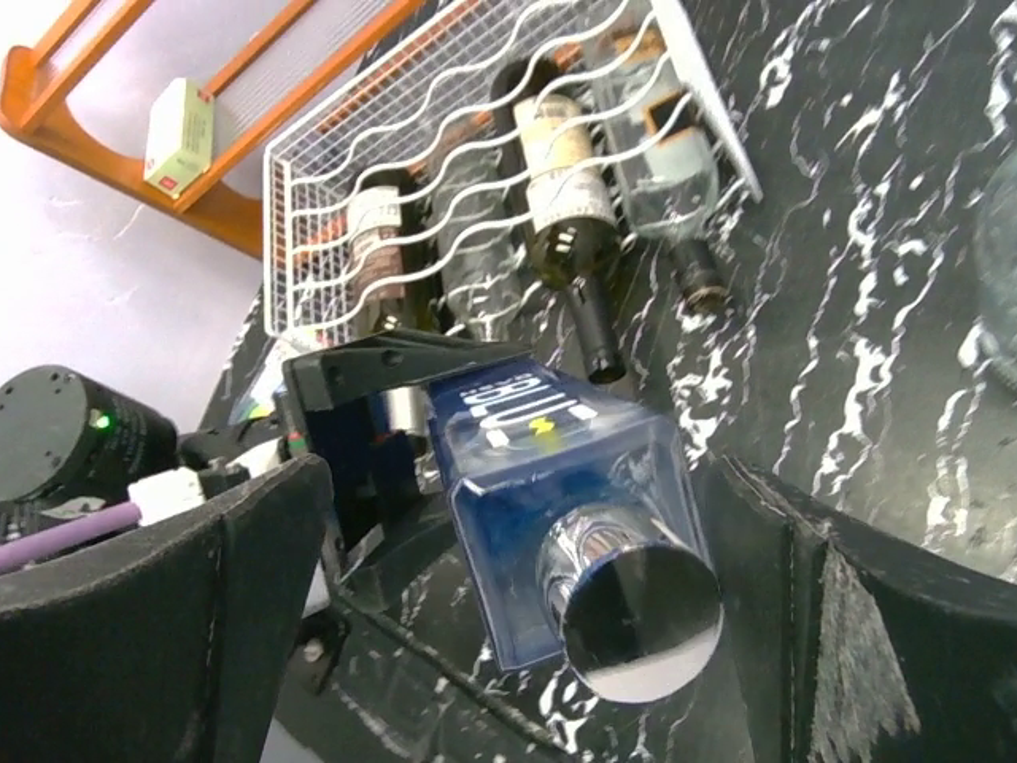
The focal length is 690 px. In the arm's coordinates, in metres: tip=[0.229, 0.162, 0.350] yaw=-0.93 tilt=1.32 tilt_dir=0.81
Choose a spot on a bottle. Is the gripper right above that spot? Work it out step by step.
Bottle: pixel (571, 237)
Going straight down, the gripper lands at: (568, 489)
Error right in the image ≈ -0.135 m
Error up in the image ≈ 0.260 m
Image right, in the arm's axes = (cos(yaw), sin(yaw)) = (cos(-0.93), sin(-0.93)) = (0.598, -0.802)
Image up, in the arm's axes = (-sin(yaw), cos(yaw)) = (0.802, 0.598)
Move = error right · image right + error up · image up = -0.135 · (0.598, -0.802) + 0.260 · (0.802, 0.598) = (0.128, 0.264) m
Target = tip + move = (0.229, 0.162) + (0.128, 0.264) = (0.357, 0.426) m
Distance to move = √(0.128² + 0.264²) = 0.293 m
Lined up (within 0.02 m)? 0.293 ≥ 0.02, so no
